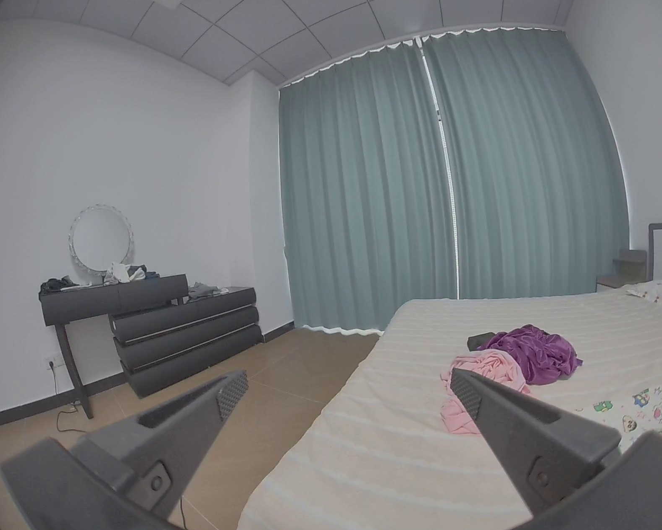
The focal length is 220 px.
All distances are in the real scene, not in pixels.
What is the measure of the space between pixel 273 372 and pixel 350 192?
64.14 inches

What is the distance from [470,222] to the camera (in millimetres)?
1481

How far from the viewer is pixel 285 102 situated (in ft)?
7.249

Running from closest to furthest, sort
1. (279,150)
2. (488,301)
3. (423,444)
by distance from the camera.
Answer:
(423,444) < (488,301) < (279,150)

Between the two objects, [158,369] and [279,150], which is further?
[279,150]

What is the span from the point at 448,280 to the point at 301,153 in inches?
74.57

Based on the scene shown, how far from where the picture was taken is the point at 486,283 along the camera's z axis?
4.768 ft

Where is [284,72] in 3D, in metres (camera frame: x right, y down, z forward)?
(-0.569, -2.191, 1.974)

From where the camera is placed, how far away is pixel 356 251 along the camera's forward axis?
1.954 metres

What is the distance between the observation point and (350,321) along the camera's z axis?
6.784ft

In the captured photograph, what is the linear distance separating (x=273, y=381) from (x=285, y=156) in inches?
85.30

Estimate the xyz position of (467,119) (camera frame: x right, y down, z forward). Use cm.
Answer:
(109.2, -119.7, 137.3)

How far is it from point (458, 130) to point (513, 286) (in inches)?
52.46

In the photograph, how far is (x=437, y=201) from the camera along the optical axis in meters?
1.579

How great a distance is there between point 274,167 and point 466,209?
75.81 inches

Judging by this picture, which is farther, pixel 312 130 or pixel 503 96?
pixel 312 130

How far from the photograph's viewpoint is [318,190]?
6.868 ft

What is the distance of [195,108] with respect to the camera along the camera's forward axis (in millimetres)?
1720

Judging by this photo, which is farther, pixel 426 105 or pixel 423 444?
pixel 426 105

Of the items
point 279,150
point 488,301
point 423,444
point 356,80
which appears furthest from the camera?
point 279,150

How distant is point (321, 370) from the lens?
1438mm

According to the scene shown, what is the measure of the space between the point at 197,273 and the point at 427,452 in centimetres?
209.0

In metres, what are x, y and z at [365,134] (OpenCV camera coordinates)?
(0.303, -1.205, 1.807)
